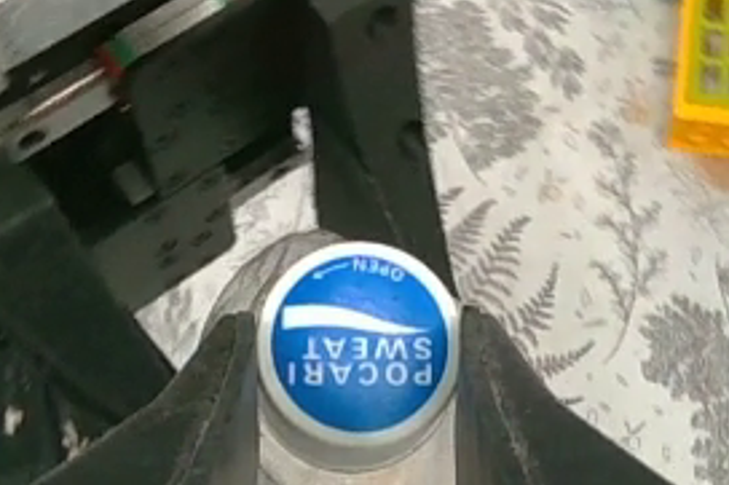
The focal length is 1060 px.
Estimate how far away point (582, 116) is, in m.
0.56
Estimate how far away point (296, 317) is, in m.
0.14
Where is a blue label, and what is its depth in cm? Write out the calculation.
Location: (357, 336)
Endpoints: (296, 280), (425, 408)
Span in the image = sqrt((425 - 296)^2 + (408 - 280)^2) = 182 px
Physical span: about 2.4 cm
Distance from the camera = focal length * physical span / span in the image = 1060 * 2.4 / 182 = 14.0 cm
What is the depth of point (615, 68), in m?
0.57
